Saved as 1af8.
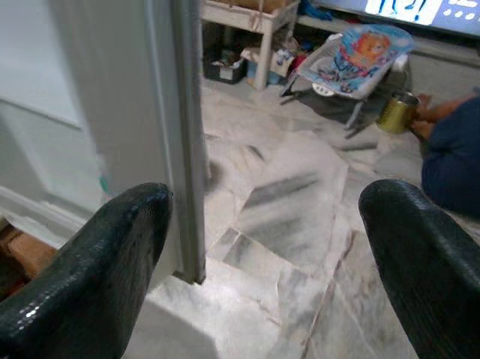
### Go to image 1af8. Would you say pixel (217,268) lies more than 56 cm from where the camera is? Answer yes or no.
Yes

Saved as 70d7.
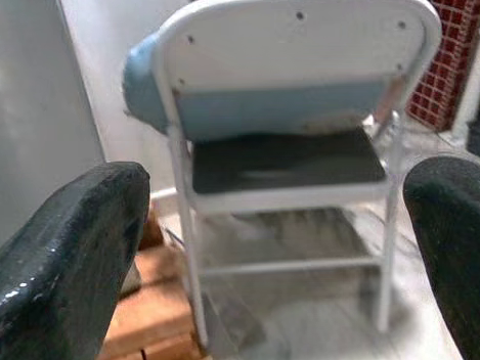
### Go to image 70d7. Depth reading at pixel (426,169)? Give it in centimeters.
Approx. 9.5 cm

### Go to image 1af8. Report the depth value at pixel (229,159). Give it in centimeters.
Approx. 128.3 cm

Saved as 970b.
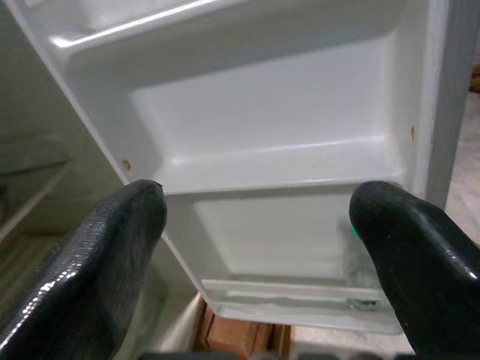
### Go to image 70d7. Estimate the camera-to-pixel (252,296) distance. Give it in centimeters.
Approx. 102.1 cm

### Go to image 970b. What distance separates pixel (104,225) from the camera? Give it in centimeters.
Approx. 6.6 cm

